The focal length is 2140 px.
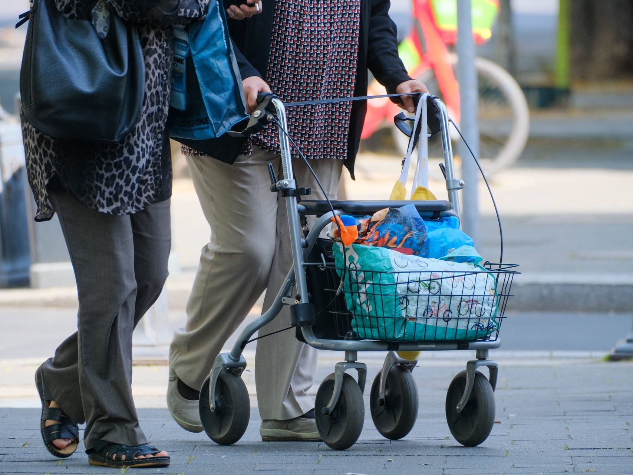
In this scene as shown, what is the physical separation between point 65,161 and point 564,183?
19658 millimetres

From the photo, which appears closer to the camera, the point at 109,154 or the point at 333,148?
the point at 109,154

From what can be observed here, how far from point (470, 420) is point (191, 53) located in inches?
59.8

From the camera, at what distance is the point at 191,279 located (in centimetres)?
1518

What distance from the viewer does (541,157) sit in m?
31.5

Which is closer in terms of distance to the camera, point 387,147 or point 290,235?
point 290,235

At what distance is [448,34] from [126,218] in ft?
58.3

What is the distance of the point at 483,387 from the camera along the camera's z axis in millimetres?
6825

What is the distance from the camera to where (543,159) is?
31.1 metres

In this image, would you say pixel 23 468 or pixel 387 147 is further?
pixel 387 147

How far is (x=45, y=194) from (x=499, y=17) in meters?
45.7

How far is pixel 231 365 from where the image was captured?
7288 millimetres

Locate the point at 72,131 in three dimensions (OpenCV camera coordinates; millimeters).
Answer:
(-682, -295, 5975)

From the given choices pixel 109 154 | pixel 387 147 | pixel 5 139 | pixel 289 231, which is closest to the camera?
pixel 109 154

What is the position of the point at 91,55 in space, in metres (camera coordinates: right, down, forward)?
(-0.63, -0.51, 6.01)

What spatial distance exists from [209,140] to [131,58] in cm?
129

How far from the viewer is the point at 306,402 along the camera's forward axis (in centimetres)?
786

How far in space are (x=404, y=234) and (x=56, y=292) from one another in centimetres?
835

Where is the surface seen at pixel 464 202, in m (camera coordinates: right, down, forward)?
(0.90, -0.21, 12.97)

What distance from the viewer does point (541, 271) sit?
15527mm

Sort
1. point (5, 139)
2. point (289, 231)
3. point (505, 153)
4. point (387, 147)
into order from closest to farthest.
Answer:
point (289, 231) < point (5, 139) < point (505, 153) < point (387, 147)

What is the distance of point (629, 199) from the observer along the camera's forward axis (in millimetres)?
22617

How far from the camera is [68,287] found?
15191mm
